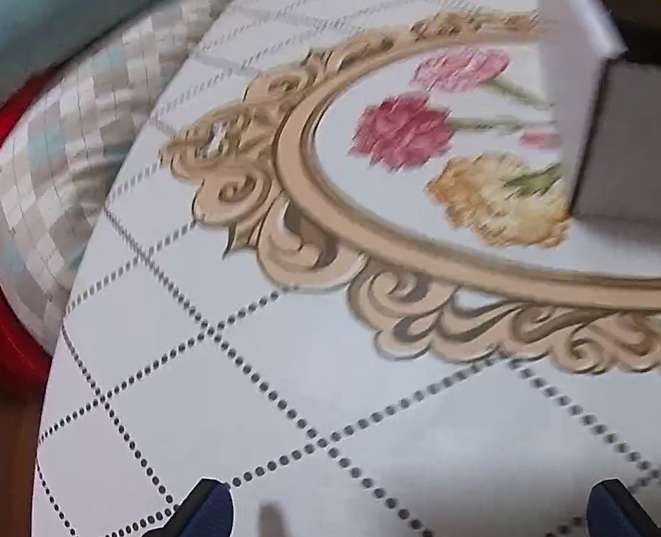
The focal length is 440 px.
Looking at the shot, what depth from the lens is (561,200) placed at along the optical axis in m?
0.142

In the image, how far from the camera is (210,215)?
7.46 inches

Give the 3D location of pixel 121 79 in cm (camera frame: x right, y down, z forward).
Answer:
(-17.1, -15.7, 29.6)

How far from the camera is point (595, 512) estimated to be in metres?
0.083

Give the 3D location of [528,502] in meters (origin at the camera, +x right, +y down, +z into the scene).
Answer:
(0.055, 0.065, 0.100)

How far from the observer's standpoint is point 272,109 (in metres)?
0.214

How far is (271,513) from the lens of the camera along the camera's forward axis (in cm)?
12.1

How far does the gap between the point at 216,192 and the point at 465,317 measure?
12.6 centimetres

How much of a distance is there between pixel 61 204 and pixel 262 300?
0.636 feet

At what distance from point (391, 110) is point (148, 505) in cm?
19.2

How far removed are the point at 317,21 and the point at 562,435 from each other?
0.271 metres

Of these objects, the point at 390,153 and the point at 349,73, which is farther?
the point at 349,73

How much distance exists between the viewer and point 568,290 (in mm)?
126

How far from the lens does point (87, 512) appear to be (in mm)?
142

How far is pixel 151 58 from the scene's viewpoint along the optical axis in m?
0.313

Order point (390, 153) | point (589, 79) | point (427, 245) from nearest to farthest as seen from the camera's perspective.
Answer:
point (589, 79), point (427, 245), point (390, 153)

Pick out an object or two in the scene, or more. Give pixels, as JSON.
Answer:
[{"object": "blue blanket", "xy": [16, 18]}]

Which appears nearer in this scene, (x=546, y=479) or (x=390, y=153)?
(x=546, y=479)
